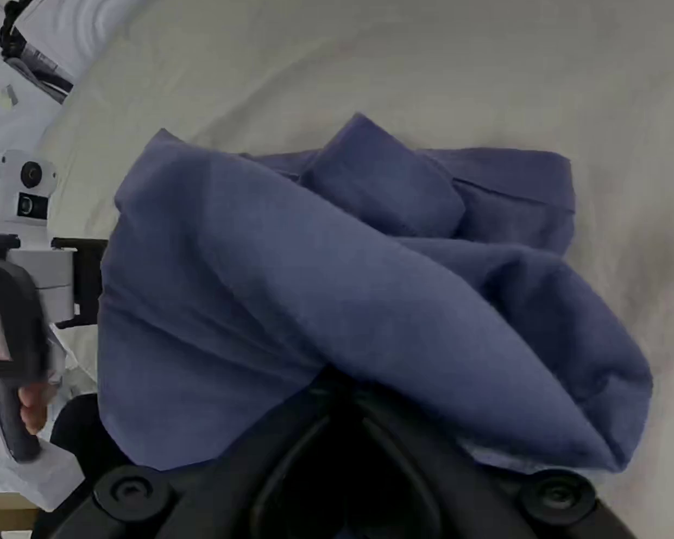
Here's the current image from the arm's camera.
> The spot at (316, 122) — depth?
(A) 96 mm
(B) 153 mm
(B)
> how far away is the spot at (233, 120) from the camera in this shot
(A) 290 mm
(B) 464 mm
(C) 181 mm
(C)
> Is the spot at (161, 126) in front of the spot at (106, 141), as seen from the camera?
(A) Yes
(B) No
(A)
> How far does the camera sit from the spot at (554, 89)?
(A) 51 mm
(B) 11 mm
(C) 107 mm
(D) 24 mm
(C)
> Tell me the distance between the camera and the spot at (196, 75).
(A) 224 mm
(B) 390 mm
(A)
